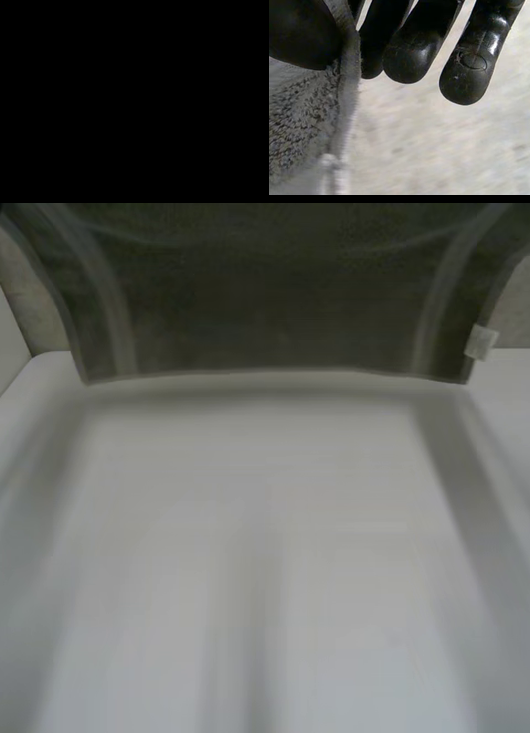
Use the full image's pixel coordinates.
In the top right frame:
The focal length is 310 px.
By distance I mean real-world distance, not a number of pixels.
How far from the spot at (388, 154) is the spot at (404, 155)? No need to be exact. Don't use digits.
three centimetres
Estimate depth: the spot at (388, 154). No need to be exact. Don't use digits.
fifty-seven centimetres
So how far away from us is the spot at (404, 152) in this picture? No need to be exact. Don't use digits.
fifty-eight centimetres
Is the spot at (473, 125) less than 100 centimetres from the camera? Answer yes or no.
yes
